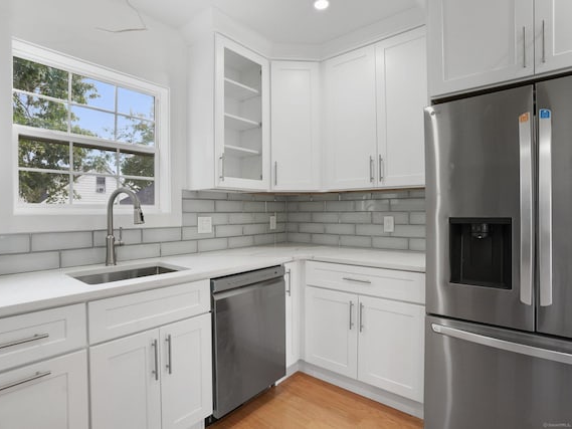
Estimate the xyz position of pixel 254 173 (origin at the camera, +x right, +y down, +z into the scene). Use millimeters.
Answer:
(-245, -321, 2502)

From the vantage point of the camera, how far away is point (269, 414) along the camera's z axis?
1967 millimetres

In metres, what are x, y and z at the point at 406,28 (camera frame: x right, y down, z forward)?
(0.81, -1.25, 2.19)

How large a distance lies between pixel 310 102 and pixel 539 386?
2.20m

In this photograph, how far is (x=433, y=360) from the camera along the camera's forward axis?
1640 mm

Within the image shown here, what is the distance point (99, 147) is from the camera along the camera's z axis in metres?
2.01

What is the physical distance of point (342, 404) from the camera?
2093 mm

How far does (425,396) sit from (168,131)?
227cm

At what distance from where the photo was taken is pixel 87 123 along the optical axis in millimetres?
1964

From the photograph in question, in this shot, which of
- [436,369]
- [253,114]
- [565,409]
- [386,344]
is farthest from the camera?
[253,114]

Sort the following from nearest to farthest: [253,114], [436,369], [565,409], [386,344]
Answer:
1. [565,409]
2. [436,369]
3. [386,344]
4. [253,114]

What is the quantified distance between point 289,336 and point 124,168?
162cm

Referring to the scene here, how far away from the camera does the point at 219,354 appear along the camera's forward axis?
1757mm

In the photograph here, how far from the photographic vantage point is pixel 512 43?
1.46 meters

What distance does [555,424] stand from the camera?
1.34 m

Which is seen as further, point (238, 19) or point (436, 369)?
point (238, 19)

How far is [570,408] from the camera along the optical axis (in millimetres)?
1313

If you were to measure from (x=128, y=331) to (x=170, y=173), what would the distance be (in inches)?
47.4

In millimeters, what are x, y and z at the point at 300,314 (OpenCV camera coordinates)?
(102, 745, 2392)

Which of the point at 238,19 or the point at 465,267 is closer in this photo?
the point at 465,267

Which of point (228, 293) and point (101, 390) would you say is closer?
point (101, 390)

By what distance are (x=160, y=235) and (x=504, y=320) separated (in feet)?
6.61

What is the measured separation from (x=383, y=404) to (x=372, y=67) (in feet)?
7.53
